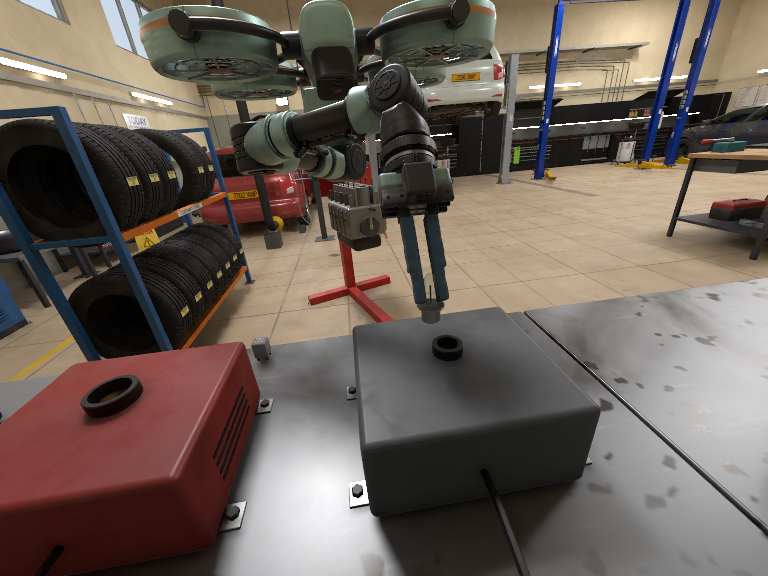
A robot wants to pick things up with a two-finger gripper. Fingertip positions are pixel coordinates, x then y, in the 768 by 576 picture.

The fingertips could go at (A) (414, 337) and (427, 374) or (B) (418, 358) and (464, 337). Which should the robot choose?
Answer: B

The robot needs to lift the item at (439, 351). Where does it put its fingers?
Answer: [[424, 349], [472, 352]]

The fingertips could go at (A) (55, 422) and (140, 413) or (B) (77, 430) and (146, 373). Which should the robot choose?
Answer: B

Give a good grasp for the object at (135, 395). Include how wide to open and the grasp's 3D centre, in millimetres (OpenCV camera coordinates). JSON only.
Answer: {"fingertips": [[73, 419], [152, 380]], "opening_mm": 75, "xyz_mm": [-313, 129, 362]}

